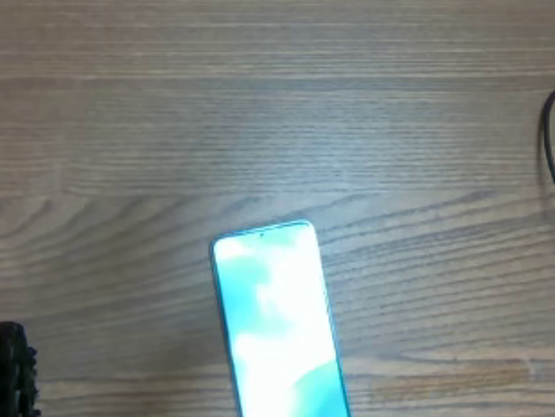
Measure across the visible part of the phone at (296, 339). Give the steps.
Actual size ≈ 7.5 cm
Endpoints: (229, 352), (333, 332)
Apparent size = √((333 − 229)² + (352 − 332)²) = 106 px
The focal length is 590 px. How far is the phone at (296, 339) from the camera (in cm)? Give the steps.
Depth = focal length × actual size ÷ apparent size = 590 × 7.5 ÷ 106 = 41.7 cm
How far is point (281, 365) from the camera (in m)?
0.410
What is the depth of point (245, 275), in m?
0.418
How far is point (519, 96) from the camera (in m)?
0.492
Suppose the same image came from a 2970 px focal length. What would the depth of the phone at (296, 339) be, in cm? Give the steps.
Depth = focal length × actual size ÷ apparent size = 2970 × 7.5 ÷ 106 = 210.1 cm
